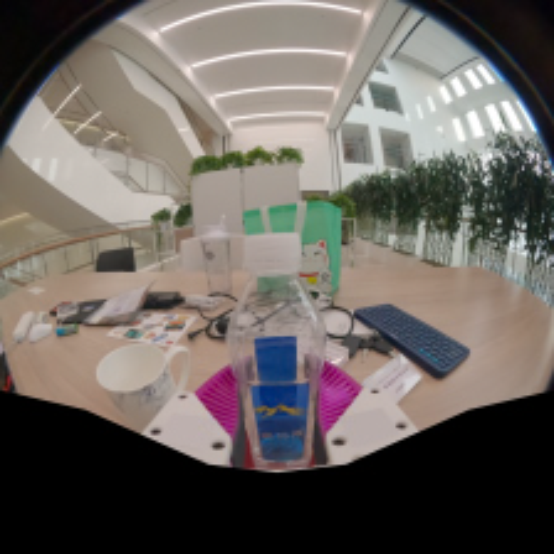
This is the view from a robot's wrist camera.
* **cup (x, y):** (x=137, y=372)
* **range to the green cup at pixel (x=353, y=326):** Not in frame.
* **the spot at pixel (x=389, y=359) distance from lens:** 30.7 cm.
